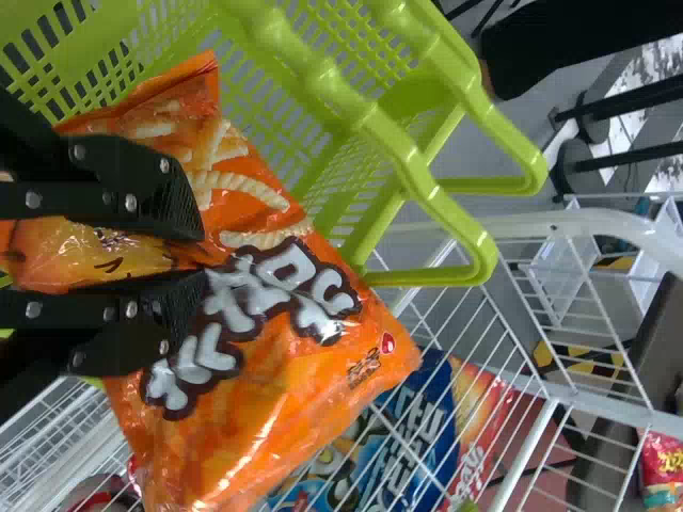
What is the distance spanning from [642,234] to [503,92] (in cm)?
164.1

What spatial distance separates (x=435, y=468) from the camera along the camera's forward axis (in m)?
0.418

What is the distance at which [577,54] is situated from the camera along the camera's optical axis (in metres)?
1.427

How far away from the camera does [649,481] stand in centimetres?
95.7

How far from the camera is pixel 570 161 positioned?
85.41 inches

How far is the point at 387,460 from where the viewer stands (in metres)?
0.433

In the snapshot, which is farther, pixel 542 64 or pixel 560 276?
pixel 560 276

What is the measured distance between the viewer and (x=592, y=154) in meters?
2.328

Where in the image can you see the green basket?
(321, 91)

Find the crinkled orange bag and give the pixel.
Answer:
[299, 331]

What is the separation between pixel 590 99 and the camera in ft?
7.687

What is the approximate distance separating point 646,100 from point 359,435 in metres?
2.263

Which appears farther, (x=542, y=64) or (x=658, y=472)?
(x=542, y=64)

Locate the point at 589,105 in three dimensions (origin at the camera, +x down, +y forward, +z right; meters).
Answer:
(-0.762, 2.131, 1.244)

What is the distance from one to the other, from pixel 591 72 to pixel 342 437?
268.2 cm

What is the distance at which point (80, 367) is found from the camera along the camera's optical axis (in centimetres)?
11.2

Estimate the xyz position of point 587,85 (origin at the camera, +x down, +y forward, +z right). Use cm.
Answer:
(-95.0, 235.1, 136.1)

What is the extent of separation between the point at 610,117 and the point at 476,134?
1.053 meters
